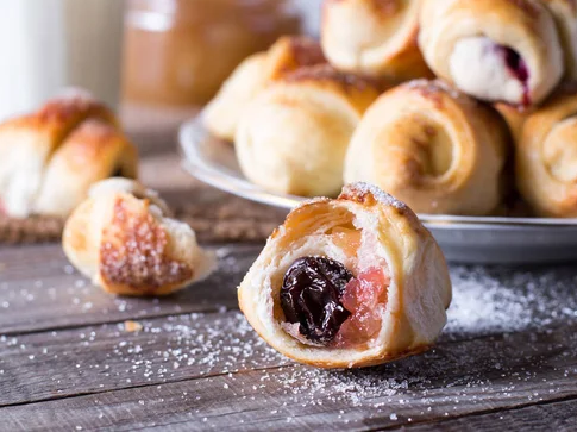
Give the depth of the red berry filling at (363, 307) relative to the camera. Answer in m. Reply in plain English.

The red berry filling at (363, 307) lies at roughly 0.336 meters from the camera.

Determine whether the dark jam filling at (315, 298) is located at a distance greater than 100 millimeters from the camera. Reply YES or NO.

YES.

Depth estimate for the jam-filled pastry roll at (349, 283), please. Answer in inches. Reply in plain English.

In this image, the depth of the jam-filled pastry roll at (349, 283) is roughly 13.3 inches.

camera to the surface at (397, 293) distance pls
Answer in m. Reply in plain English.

The range from the camera to the surface at (397, 293) is 0.332 meters.

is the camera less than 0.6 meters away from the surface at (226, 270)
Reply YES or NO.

YES.

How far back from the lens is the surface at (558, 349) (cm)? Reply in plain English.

The estimated depth of the surface at (558, 349) from the camera is 36.3 centimeters.

